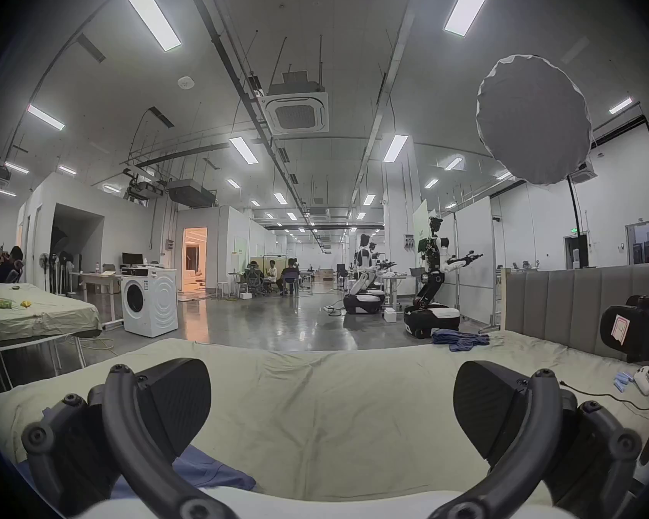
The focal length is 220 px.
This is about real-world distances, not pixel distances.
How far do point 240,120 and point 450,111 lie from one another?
595.8 cm

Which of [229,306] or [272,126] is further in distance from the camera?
[229,306]

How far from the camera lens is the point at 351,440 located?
0.375 m

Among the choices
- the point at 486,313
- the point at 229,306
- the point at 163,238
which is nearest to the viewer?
the point at 486,313

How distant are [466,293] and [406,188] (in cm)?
440.7

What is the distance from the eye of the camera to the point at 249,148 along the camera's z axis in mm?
4257

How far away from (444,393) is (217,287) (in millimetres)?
7114

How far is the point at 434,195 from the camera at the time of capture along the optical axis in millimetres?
7709

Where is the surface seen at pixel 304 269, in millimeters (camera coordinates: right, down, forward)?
(-706, 357, 7749)

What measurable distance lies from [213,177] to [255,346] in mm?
7069

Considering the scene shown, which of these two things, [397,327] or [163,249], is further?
[163,249]

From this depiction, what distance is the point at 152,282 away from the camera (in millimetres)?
2103

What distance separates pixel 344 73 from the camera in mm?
3833

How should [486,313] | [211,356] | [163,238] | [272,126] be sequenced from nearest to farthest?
[211,356], [486,313], [272,126], [163,238]

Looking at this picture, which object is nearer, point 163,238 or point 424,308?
point 424,308

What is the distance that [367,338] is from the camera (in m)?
2.647

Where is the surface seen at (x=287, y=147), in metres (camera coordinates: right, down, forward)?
(-1.324, -3.898, 6.900)

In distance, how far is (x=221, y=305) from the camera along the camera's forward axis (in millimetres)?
5008

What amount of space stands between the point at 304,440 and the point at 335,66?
18.938ft

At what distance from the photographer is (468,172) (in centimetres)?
693.1

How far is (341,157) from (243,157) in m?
3.940

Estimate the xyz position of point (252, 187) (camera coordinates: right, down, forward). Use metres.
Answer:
(-2.809, -2.812, 7.926)

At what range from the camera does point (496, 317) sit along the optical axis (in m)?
2.332
